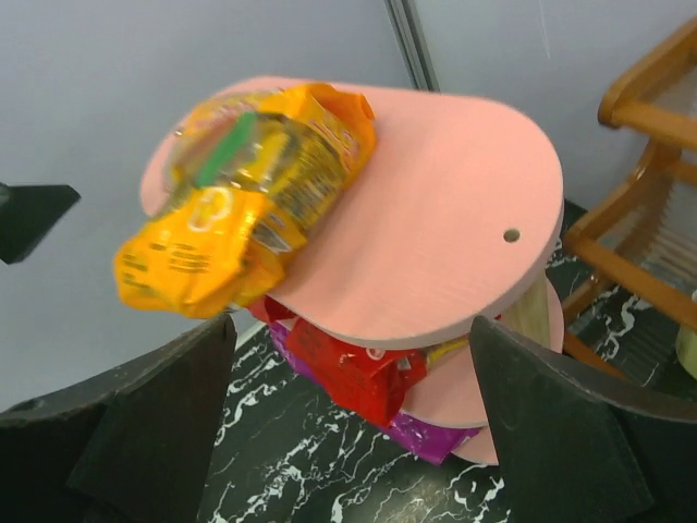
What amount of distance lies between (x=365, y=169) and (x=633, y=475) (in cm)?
24.4

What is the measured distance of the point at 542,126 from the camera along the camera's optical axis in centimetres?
55.5

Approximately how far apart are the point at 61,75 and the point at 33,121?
0.060 m

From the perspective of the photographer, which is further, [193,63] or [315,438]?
[315,438]

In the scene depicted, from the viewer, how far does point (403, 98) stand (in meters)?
0.306

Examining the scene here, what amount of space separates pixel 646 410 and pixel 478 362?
0.074m

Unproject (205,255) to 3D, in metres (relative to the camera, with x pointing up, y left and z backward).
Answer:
(0.005, 0.076, -0.220)

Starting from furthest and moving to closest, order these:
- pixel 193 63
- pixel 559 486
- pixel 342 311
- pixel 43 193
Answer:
pixel 193 63
pixel 43 193
pixel 342 311
pixel 559 486

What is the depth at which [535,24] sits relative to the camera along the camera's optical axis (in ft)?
1.483

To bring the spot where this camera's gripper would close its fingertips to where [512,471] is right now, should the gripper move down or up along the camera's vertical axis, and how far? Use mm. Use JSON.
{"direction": "down", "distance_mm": 33}

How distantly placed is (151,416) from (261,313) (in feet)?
1.117

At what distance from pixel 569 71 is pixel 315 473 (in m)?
0.570

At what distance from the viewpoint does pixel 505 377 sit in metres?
0.112

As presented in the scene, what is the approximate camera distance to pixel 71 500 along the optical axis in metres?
0.067

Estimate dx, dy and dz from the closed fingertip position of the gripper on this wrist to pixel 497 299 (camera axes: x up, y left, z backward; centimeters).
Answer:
(0.4, -7.0, -5.2)

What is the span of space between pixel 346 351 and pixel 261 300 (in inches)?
4.45

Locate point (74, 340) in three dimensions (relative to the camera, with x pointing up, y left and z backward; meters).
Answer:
(-0.111, 0.417, -0.633)

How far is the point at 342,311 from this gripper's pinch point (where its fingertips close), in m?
0.083

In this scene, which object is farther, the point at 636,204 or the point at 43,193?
the point at 636,204

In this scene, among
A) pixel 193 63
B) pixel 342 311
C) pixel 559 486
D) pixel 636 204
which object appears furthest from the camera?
pixel 193 63

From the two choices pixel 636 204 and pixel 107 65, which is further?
pixel 107 65

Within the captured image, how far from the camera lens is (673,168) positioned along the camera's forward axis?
1.365 ft

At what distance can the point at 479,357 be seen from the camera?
5.39 inches

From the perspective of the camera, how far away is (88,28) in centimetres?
44.4

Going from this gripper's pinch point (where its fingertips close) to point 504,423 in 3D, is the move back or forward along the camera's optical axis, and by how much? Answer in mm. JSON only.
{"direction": "back", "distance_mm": 35}

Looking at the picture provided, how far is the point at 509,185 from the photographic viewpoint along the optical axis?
0.231 meters

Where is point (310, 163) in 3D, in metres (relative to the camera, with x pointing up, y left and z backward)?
(0.057, 0.023, -0.238)
